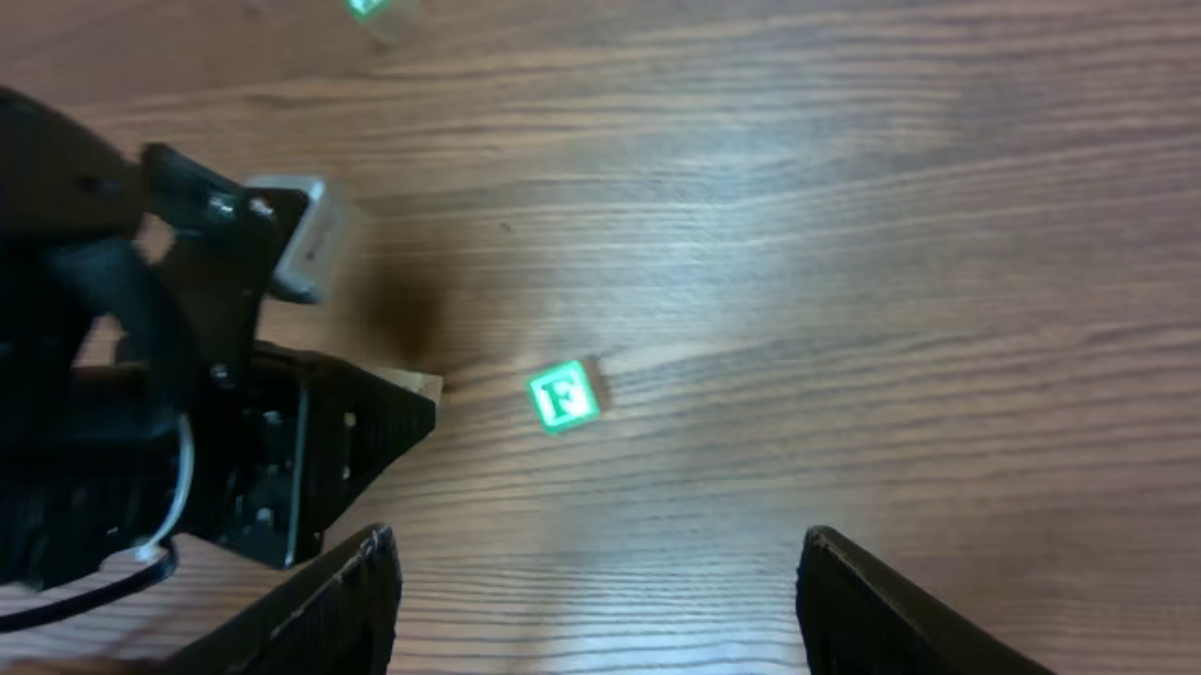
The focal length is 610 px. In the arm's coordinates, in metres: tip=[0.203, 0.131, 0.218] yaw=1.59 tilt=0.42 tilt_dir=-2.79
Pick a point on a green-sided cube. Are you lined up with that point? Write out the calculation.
Green-sided cube: at (560, 390)
Where the gripper would land: (659, 386)
Error right in the picture: about -0.047 m
Error up in the picture: about 0.000 m
Picture right, in the arm's axes = (cos(yaw), sin(yaw)) = (cos(1.59), sin(1.59)) = (-0.019, 1.000)
Picture up, in the arm's axes = (-sin(yaw), cos(yaw)) = (-1.000, -0.019)
Move = error right * picture right + error up * picture up = -0.047 * (-0.019, 1.000) + 0.000 * (-1.000, -0.019) = (0.001, -0.047) m
New position = tip + move = (0.203, 0.131) + (0.001, -0.047) = (0.204, 0.084) m
Distance to move = sqrt(0.001^2 + (-0.047)^2) = 0.047 m
Lined up (within 0.02 m)? 0.047 >= 0.02, so no
